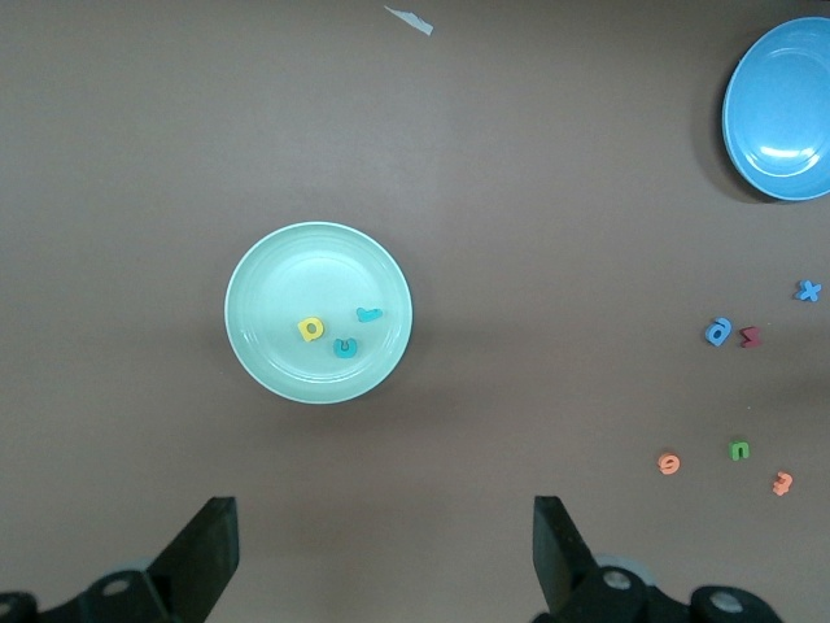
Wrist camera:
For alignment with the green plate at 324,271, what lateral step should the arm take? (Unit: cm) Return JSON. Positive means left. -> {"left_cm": 9.4}
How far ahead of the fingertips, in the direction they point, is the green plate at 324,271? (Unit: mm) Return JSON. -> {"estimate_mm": 396}
